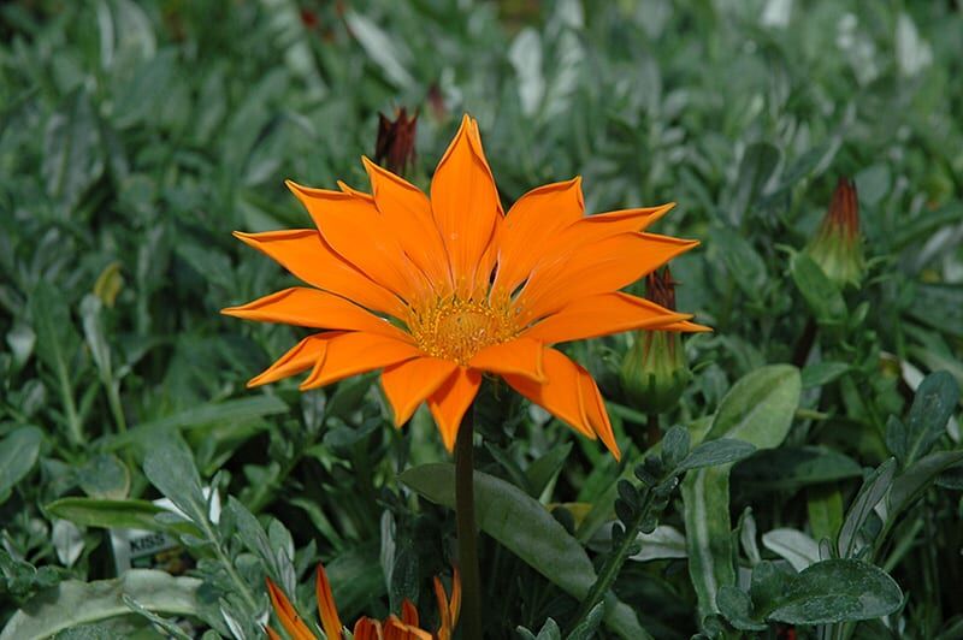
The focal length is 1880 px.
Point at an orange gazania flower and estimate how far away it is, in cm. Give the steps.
Position in the image: (462, 289)
Endpoints: (224, 310), (697, 325)
Size in pixels = sqrt((697 - 224)^2 + (325 - 310)^2) = 473 px
Physical size: about 8.3 cm
Distance from the camera = focal length * physical size / size in pixels = 1880 * 8.3 / 473 = 33.0 cm
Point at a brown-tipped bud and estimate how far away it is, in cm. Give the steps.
Position in the image: (656, 356)
Endpoints: (651, 413), (663, 268)
Size in pixels = sqrt((663 - 651)^2 + (413 - 268)^2) = 145 px
Physical size: about 2.8 cm
Distance from the camera = focal length * physical size / size in pixels = 1880 * 2.8 / 145 = 36.3 cm
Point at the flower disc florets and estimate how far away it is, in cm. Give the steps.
Position in the image: (461, 327)
Endpoints: (408, 330), (515, 324)
Size in pixels = sqrt((515 - 408)^2 + (330 - 324)^2) = 107 px
Physical size: about 1.9 cm
Distance from the camera = focal length * physical size / size in pixels = 1880 * 1.9 / 107 = 33.4 cm
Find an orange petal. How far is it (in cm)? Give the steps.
Position in the image: (314, 313)
Endpoints: (220, 310), (406, 335)
Size in pixels = sqrt((406 - 220)^2 + (335 - 310)^2) = 188 px
Physical size: about 3.1 cm
Distance from the camera = focal length * physical size / size in pixels = 1880 * 3.1 / 188 = 31.0 cm
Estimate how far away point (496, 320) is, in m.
0.336
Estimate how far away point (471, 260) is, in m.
0.338
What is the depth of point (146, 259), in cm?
46.5
